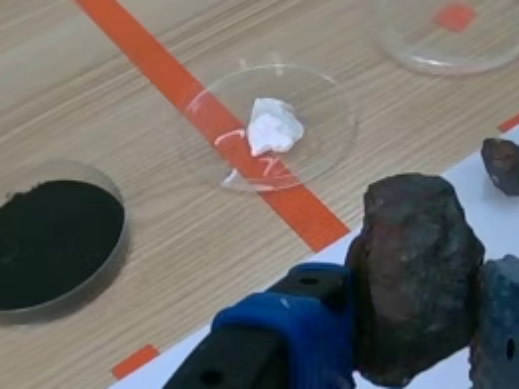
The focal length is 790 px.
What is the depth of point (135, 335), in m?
0.332
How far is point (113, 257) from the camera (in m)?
0.352
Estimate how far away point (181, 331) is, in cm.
33.2
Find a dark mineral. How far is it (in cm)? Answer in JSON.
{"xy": [413, 259], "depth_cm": 12.7}
